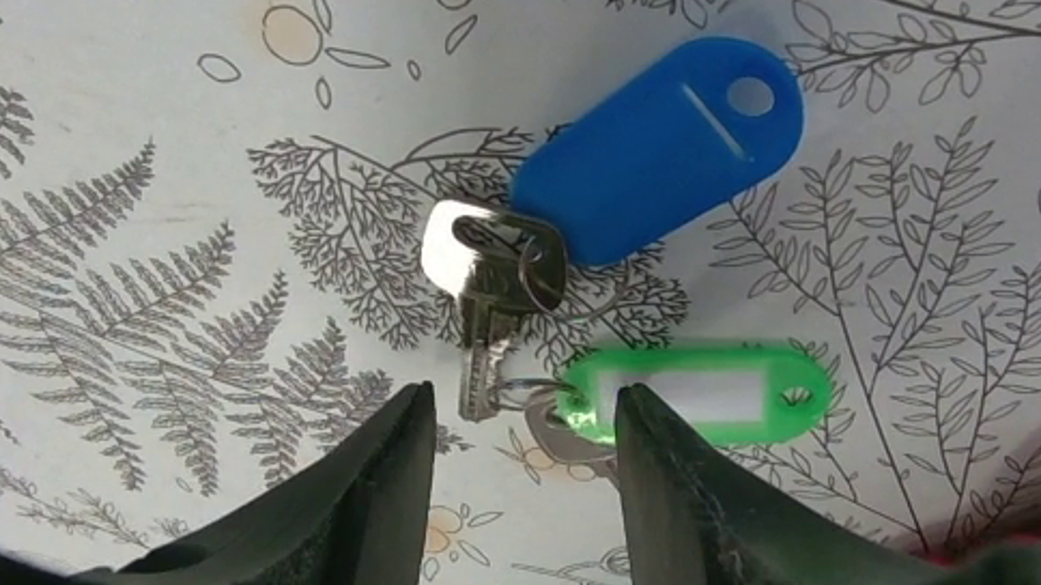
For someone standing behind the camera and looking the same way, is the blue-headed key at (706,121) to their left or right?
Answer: right
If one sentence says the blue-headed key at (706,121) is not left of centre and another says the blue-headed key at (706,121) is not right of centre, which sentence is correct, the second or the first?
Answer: the first
